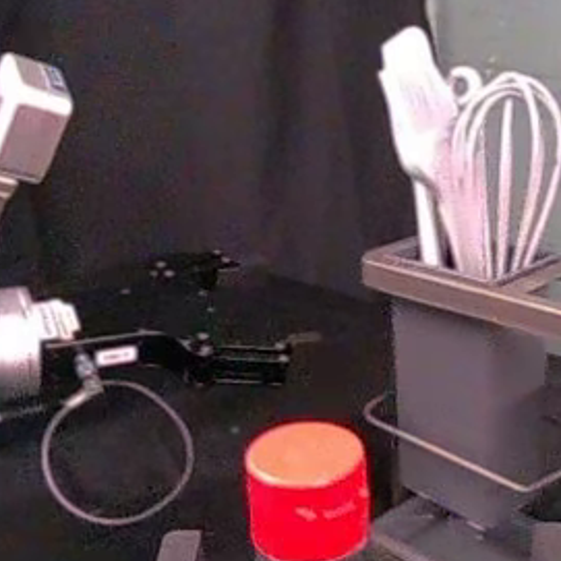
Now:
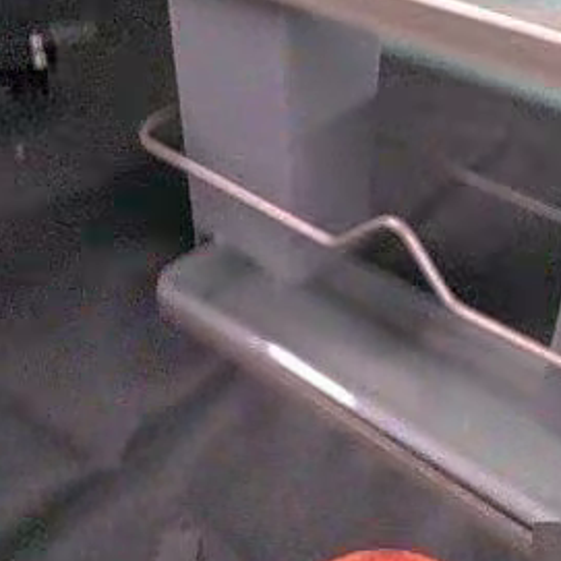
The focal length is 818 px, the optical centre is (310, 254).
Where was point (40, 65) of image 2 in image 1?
[283, 364]
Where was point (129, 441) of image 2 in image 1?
out of view
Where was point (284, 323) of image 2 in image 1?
out of view
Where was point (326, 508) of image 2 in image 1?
out of view
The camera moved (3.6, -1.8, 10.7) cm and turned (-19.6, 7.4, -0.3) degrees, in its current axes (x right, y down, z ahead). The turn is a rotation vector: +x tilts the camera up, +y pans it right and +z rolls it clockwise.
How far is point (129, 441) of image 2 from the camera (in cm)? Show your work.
Match in image 1: out of view, so can't triangulate
Depth ≈ 28.8 cm
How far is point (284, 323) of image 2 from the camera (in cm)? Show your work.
Match in image 1: out of view, so can't triangulate
Depth ≈ 31.7 cm
